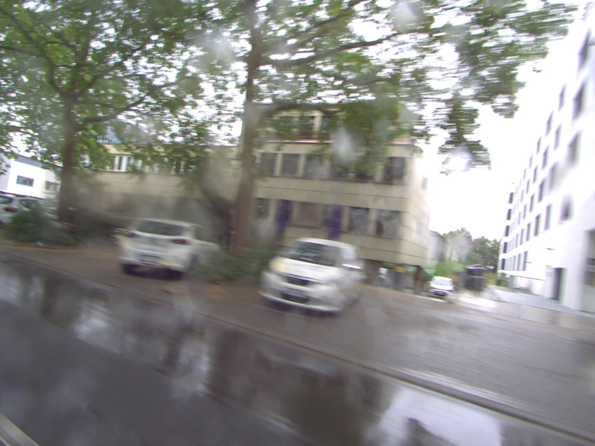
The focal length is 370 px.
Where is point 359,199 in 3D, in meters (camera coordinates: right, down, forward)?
(3.51, -1.28, 20.63)

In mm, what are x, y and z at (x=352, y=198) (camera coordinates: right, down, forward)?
(3151, -1336, 20791)

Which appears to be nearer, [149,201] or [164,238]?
[164,238]

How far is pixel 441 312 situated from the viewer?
32.0 feet

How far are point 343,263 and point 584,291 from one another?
1573 centimetres

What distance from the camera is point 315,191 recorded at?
21849 millimetres

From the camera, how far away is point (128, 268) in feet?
29.7

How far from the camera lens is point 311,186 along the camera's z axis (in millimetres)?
22020

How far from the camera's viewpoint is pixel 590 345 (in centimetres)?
796

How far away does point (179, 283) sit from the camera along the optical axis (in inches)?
329

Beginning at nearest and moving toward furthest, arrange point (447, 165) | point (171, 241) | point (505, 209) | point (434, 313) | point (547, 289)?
point (171, 241), point (434, 313), point (447, 165), point (547, 289), point (505, 209)

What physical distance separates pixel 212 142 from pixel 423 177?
1298 centimetres

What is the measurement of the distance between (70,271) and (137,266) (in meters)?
1.36

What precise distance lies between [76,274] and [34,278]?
5077 millimetres

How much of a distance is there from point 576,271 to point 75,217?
74.8ft

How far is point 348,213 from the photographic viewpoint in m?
20.8

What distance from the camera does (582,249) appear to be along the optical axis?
57.6 ft

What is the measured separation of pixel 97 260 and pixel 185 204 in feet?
55.9

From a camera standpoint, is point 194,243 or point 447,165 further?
point 447,165

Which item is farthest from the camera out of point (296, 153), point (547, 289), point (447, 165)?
point (547, 289)

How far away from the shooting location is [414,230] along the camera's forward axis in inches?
857

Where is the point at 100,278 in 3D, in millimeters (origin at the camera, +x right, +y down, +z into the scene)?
(-4287, 1174, 8129)

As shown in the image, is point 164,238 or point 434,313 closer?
point 164,238
